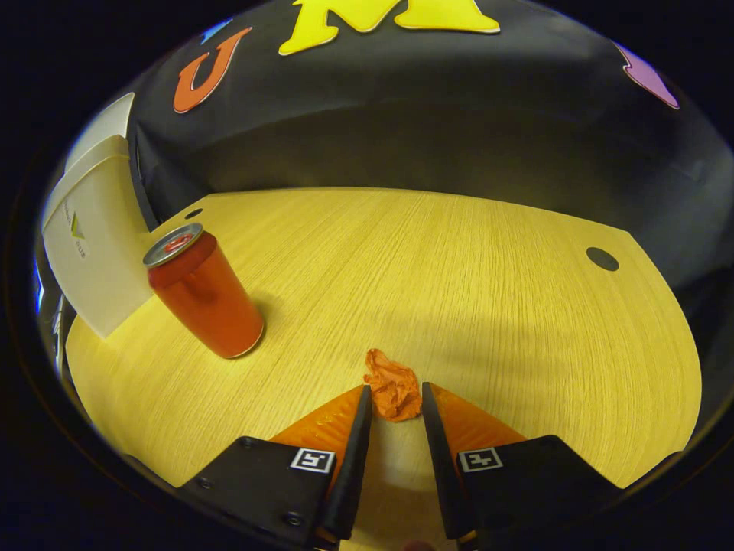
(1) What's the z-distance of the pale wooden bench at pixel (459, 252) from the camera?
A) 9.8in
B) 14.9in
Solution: A
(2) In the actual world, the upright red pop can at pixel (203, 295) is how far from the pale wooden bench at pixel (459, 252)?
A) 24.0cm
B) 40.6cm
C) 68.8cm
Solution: A
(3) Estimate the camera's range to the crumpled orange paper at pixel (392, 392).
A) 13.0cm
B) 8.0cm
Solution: A
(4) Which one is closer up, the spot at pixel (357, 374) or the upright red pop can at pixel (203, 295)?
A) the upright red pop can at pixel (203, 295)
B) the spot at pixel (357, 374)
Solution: A
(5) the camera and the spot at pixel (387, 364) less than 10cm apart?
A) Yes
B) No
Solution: B
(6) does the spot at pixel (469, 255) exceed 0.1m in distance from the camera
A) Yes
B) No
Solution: A
